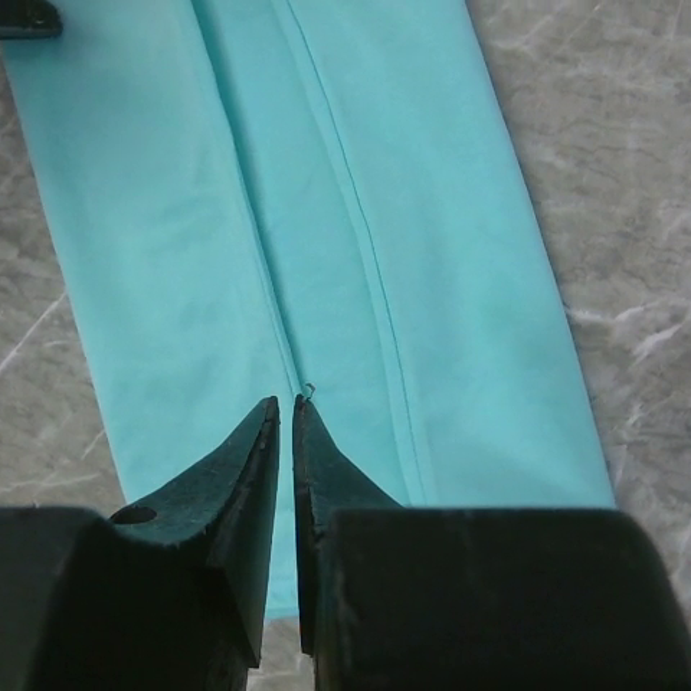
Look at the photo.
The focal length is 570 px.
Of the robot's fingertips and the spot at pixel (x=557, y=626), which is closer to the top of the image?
The robot's fingertips
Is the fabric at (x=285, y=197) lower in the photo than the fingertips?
No
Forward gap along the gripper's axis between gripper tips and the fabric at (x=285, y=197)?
Around 155 mm
